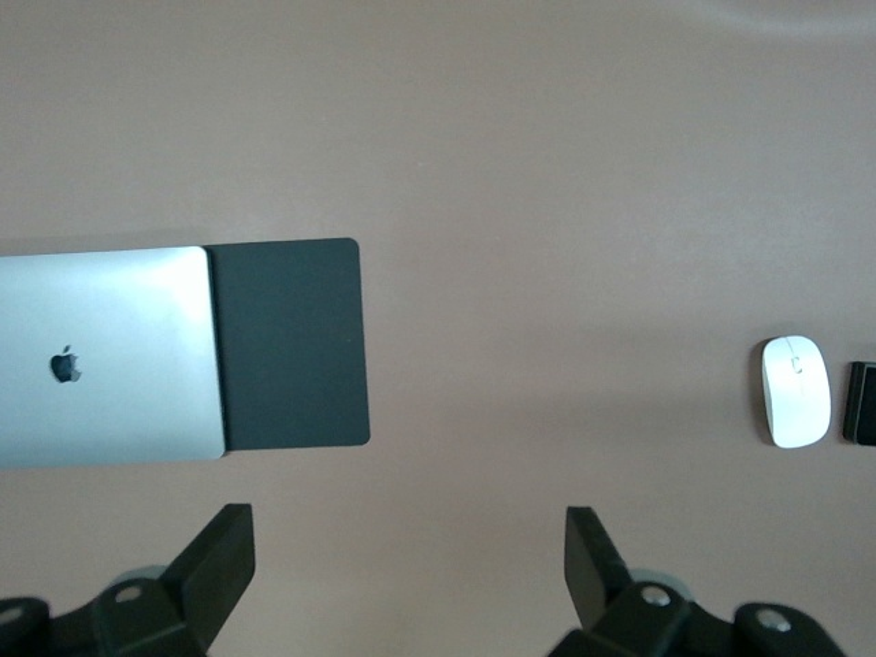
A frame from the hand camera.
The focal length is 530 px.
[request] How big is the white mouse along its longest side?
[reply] 4.2 inches
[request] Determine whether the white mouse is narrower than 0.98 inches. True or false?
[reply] false
